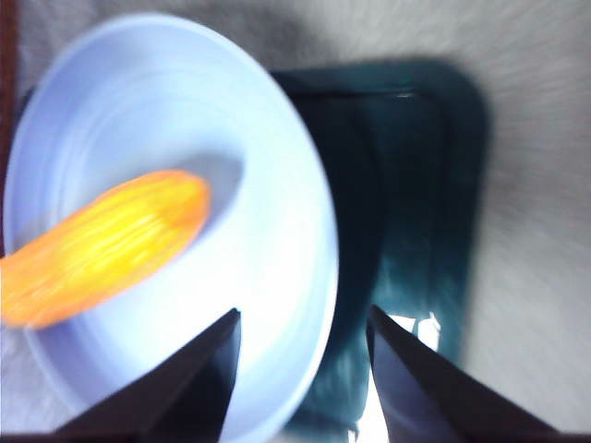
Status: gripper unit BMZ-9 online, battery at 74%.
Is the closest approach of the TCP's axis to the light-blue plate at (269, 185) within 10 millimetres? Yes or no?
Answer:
no
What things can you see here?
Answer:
A yellow-orange object, a pale plate, a dark tray and gripper fingers.
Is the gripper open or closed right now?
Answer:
The gripper is open, with a gap between its two fingers.
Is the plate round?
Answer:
Yes, it's round.
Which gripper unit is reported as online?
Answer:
BMZ-9
